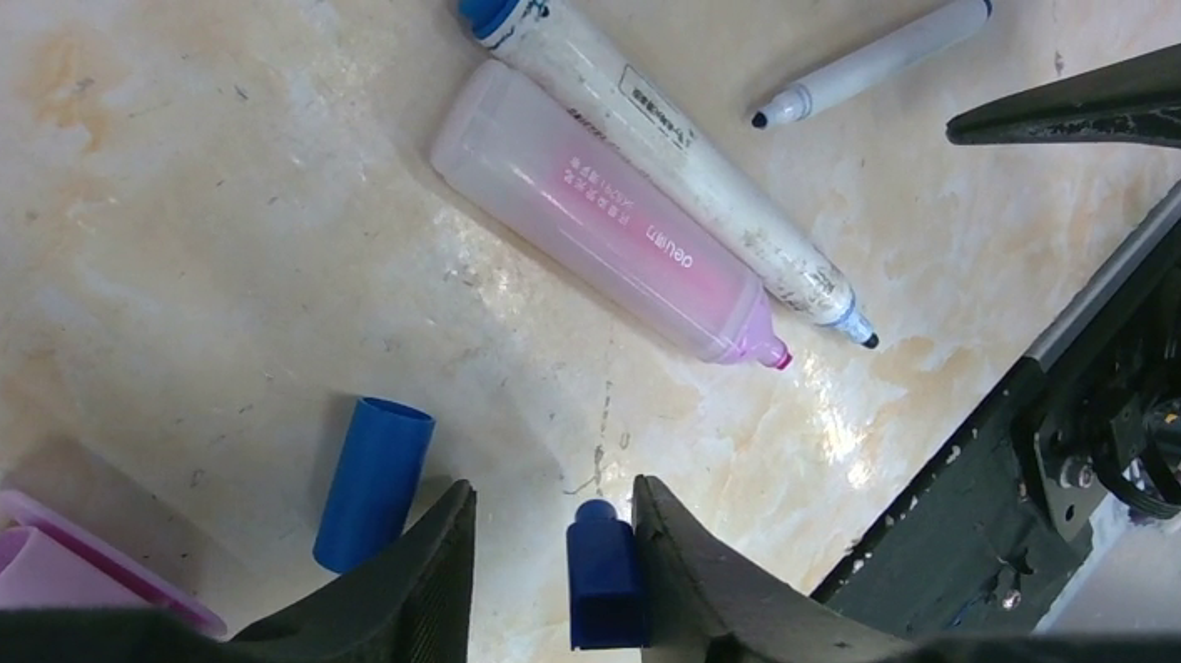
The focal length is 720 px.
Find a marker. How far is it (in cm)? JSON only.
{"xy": [907, 42], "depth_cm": 18.4}
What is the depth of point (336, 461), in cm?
13.7
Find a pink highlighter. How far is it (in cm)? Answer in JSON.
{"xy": [518, 157], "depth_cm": 12.7}
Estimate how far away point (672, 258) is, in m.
0.148
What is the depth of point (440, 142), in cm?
12.7
